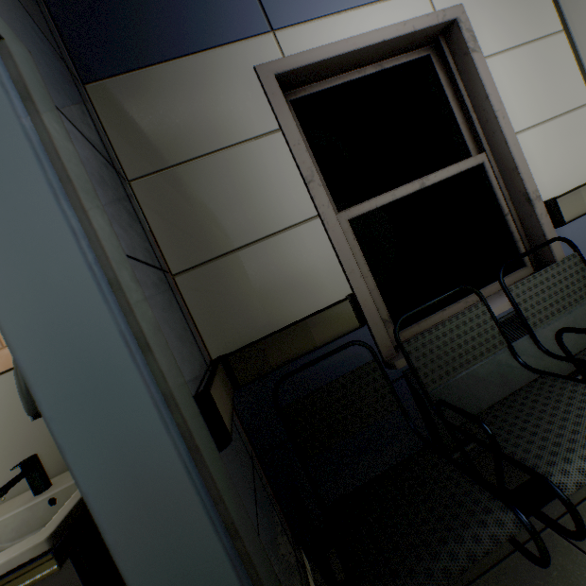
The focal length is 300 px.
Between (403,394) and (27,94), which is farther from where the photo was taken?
(403,394)

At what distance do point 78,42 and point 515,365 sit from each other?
9.08 feet

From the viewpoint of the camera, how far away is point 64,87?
3.65ft

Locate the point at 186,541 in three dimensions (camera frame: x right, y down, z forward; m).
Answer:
(-0.23, 0.53, 0.65)

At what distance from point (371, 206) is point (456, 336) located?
860 millimetres

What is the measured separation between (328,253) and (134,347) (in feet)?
3.77

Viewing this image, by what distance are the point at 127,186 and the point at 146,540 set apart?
1.37 m

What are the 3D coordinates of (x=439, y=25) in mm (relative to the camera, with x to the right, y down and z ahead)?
(881, -1601, 1795)

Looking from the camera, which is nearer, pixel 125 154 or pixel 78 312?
pixel 78 312

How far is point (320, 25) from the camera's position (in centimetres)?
166

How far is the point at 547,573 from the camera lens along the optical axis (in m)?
1.09

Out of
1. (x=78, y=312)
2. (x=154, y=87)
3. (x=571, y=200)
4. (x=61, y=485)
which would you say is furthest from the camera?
(x=571, y=200)

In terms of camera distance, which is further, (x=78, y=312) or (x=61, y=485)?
(x=61, y=485)

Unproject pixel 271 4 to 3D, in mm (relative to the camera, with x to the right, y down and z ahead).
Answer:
(-115, -1555, 1620)

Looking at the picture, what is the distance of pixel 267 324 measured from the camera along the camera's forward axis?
5.13 feet

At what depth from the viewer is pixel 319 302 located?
162 cm

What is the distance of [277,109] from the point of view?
1585mm

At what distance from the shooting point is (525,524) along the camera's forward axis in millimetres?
861

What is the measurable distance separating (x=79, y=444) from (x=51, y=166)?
1.96 feet

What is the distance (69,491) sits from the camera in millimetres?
1178

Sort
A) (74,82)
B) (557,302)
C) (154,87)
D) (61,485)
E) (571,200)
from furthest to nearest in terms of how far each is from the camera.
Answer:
1. (571,200)
2. (557,302)
3. (154,87)
4. (74,82)
5. (61,485)

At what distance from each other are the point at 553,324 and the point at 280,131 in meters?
1.87

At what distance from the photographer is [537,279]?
1617 mm
